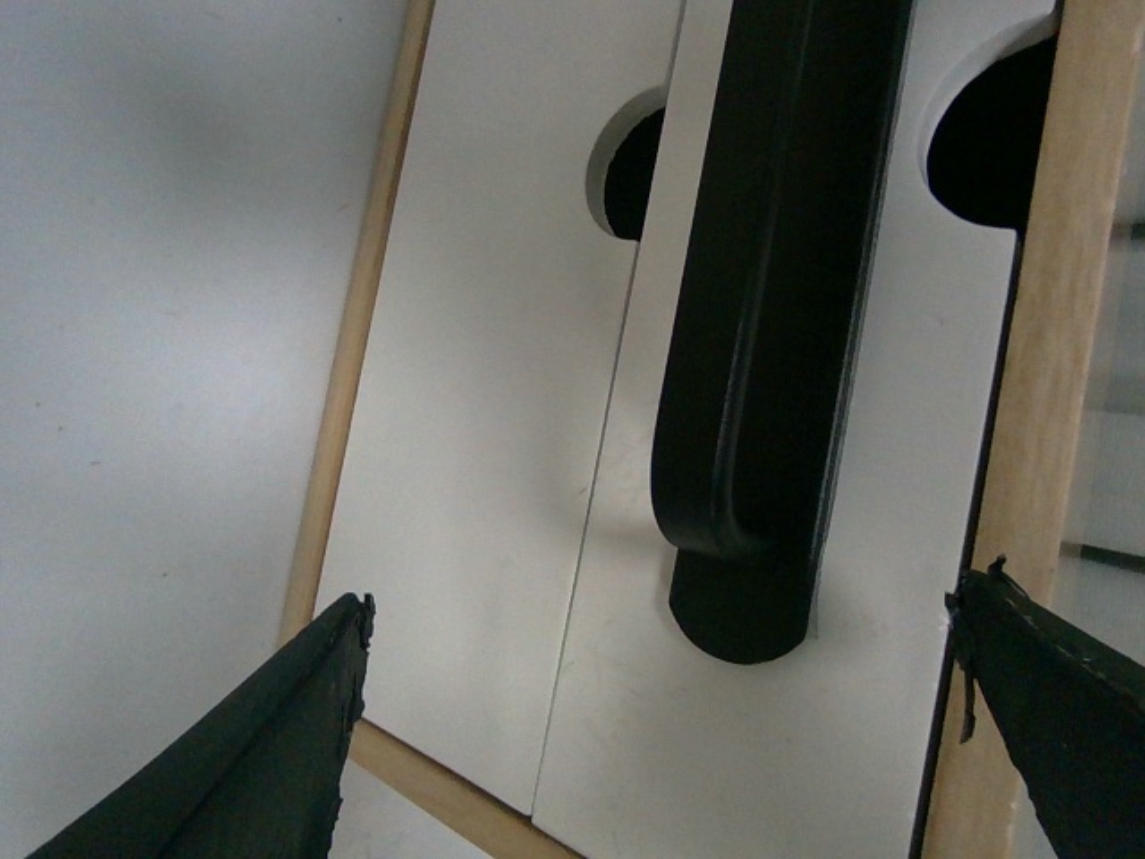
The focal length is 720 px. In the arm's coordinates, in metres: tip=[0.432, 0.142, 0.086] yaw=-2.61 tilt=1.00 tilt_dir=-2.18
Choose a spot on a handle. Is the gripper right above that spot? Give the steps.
Handle: pixel (770, 312)
Where the gripper would land: (104, 451)
Error right in the image ≈ 0.035 m
Error up in the image ≈ 0.041 m
Image right, in the arm's axes = (cos(yaw), sin(yaw)) = (cos(-2.61), sin(-2.61)) = (-0.862, -0.507)
Image up, in the arm's axes = (-sin(yaw), cos(yaw)) = (0.507, -0.862)
Move = error right × image right + error up × image up = 0.035 × (-0.862, -0.507) + 0.041 × (0.507, -0.862) = (-0.009, -0.053) m
Goal = tip + move = (0.432, 0.142) + (-0.009, -0.053) = (0.423, 0.089) m
Length of the move = √((-0.009)² + (-0.053)²) = 0.054 m
Lined up (within 0.02 m)? 0.054 ≥ 0.02, so no
